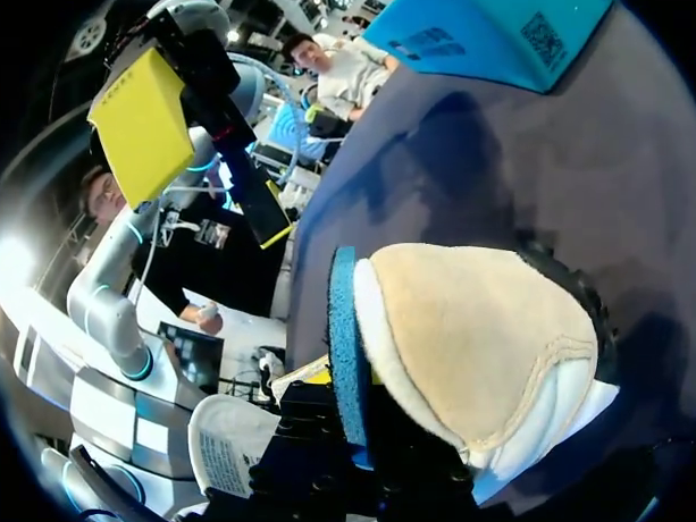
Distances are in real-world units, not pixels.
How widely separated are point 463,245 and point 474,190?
0.05 meters

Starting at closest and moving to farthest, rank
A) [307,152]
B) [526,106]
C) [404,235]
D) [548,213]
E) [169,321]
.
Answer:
[548,213] < [526,106] < [404,235] < [169,321] < [307,152]

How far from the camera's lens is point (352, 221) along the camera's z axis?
0.41 metres

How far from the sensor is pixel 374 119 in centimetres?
50.5

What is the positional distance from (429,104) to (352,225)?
0.775 feet

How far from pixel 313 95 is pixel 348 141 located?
8.142 ft

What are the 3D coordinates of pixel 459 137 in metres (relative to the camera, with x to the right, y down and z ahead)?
(0.117, -0.135, 0.213)

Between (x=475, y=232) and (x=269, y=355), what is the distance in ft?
6.84

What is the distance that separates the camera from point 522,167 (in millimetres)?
136

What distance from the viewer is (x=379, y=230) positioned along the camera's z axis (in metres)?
0.31

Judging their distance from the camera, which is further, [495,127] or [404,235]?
[404,235]

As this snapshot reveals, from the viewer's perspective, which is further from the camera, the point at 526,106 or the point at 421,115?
the point at 421,115

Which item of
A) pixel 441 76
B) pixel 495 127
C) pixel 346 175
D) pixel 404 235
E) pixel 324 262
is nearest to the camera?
pixel 495 127

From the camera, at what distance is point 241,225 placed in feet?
2.65

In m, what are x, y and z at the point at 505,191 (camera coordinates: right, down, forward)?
(0.119, -0.055, 0.148)

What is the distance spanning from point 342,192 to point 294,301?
11.42 inches

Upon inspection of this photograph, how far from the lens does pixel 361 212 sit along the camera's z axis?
383mm

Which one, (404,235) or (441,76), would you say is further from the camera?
(441,76)

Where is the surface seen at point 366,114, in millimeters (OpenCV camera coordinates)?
(46, -423, 593)

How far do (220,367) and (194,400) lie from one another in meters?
2.05

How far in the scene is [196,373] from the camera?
199.5 cm

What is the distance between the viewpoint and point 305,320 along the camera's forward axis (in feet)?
1.52

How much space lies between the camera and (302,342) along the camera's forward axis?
1.452 feet
